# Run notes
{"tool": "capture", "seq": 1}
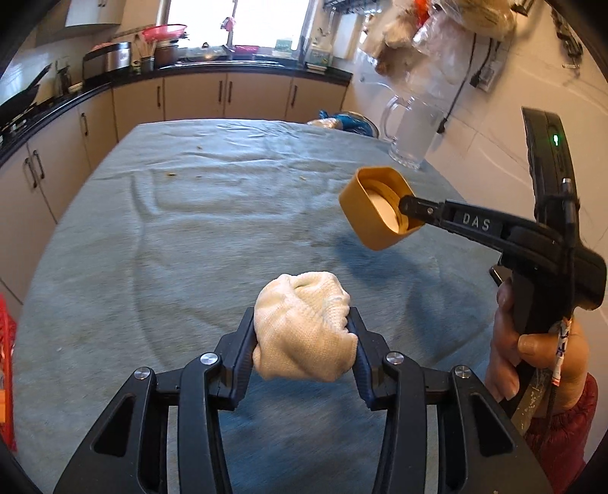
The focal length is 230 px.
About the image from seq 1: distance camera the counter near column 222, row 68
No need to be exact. Roughly 92 centimeters.
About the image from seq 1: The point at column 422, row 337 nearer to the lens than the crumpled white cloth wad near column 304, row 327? no
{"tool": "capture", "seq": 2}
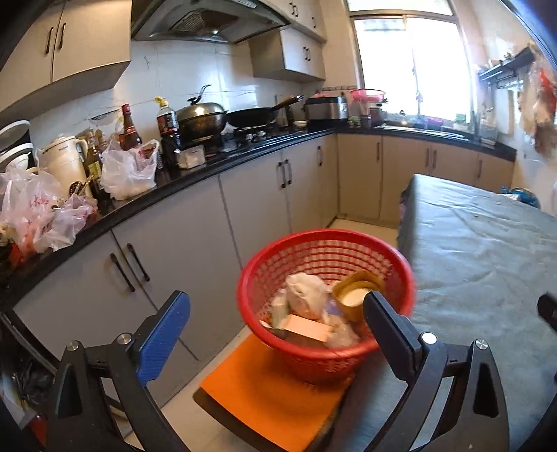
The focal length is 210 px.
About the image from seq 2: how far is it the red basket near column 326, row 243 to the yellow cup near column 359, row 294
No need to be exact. They're about 9 centimeters apart.
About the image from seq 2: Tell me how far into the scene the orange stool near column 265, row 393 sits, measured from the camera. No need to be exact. It's about 27 centimeters away.
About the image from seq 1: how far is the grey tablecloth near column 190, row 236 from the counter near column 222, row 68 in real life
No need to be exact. About 127 centimeters.
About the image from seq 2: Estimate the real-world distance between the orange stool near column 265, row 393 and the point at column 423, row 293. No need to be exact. Somewhere around 27 centimeters.
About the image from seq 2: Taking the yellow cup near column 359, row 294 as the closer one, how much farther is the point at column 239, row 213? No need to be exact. It's 53 centimeters deeper.
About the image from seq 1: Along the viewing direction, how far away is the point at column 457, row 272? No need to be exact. Close to 25 centimeters.
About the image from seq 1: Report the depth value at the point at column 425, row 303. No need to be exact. It's about 21 centimeters away.
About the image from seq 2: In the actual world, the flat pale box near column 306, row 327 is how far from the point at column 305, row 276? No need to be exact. I get 7 centimeters.
